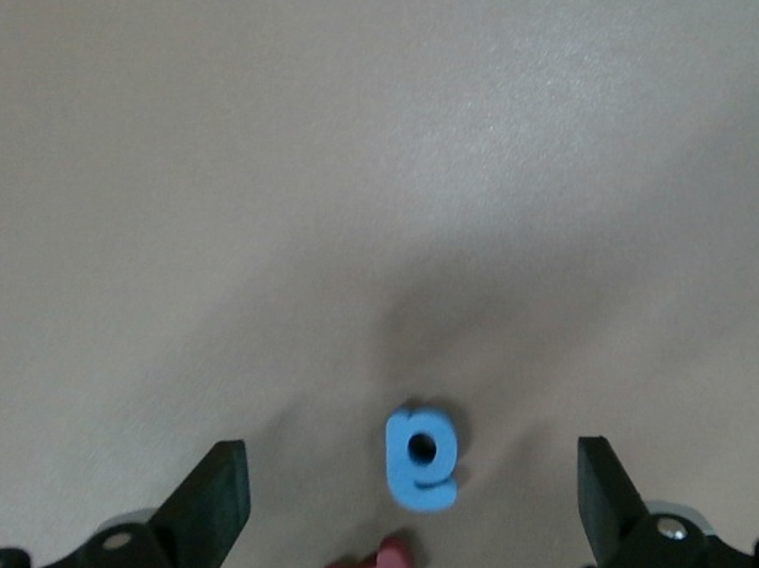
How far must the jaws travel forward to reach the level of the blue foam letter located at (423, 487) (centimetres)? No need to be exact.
roughly 2 centimetres
